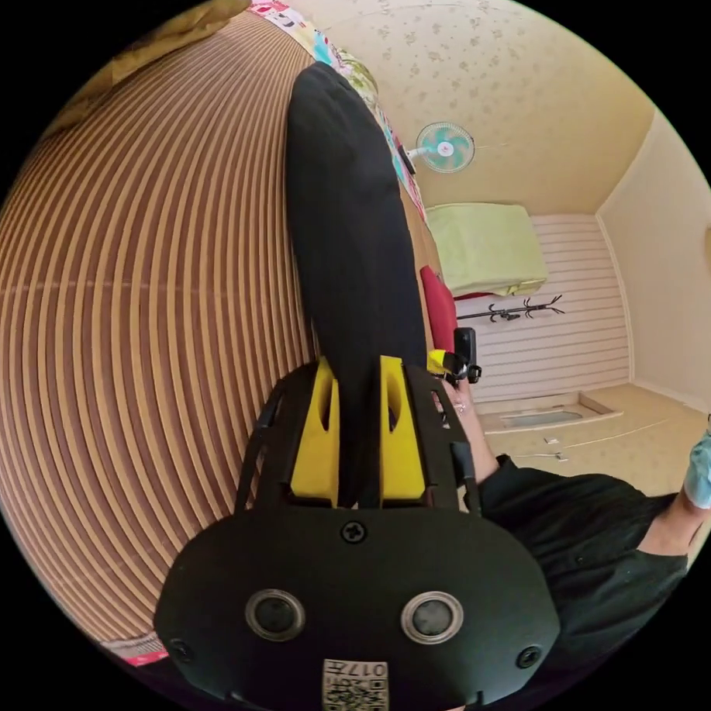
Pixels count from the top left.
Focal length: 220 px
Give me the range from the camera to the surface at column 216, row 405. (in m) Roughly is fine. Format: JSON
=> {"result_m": 0.12}
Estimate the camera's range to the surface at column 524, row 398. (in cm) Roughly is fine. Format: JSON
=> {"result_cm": 217}
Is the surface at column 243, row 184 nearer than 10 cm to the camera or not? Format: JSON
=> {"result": false}
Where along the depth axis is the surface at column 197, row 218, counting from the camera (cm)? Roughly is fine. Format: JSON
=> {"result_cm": 11}
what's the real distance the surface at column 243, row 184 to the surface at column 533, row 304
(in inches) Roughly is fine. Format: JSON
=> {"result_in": 112}
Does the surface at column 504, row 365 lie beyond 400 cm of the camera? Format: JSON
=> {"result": false}
